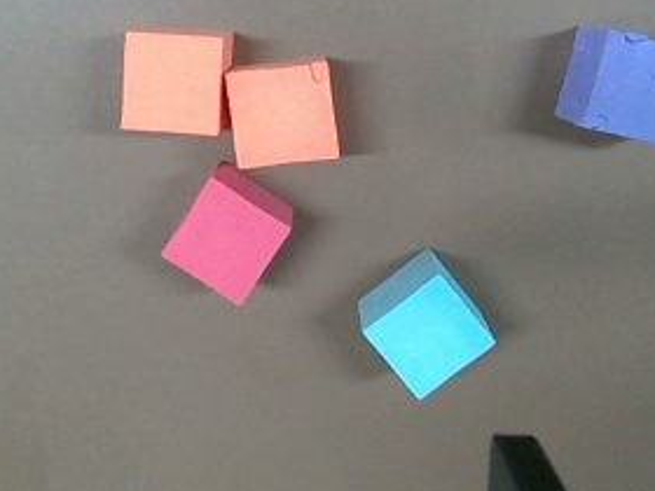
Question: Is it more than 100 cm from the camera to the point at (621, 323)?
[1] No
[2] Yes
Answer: 1

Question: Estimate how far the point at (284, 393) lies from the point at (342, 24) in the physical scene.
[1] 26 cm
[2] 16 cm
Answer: 1

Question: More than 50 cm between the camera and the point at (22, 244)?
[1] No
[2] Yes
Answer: 2

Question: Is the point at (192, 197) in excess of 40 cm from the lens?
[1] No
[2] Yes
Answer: 2

